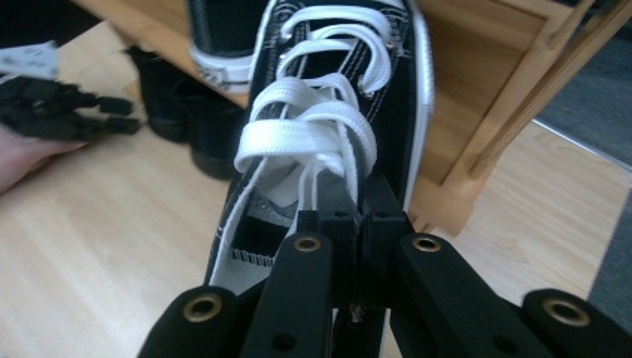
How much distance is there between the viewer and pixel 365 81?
12.8 cm

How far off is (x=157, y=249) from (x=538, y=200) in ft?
1.498

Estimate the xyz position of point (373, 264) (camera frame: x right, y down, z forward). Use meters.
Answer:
(0.014, 0.021, 0.081)

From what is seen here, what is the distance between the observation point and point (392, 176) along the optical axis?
0.431 feet

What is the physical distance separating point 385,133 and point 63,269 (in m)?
0.410

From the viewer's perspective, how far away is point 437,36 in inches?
10.36

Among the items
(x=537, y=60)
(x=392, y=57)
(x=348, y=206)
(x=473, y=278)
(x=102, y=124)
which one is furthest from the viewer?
(x=102, y=124)

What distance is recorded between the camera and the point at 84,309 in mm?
344

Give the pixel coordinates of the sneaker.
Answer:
(328, 112)

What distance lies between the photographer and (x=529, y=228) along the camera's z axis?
37.3 centimetres

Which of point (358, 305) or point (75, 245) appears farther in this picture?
point (75, 245)

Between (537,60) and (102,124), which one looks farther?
(102,124)

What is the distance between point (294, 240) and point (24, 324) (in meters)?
0.424

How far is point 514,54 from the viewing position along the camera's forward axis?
0.247m

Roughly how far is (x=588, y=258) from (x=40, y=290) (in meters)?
0.605

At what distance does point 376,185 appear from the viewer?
0.097 m

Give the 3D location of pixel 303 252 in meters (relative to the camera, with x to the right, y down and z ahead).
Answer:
(-0.003, 0.016, 0.070)

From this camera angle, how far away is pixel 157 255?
36.9 centimetres
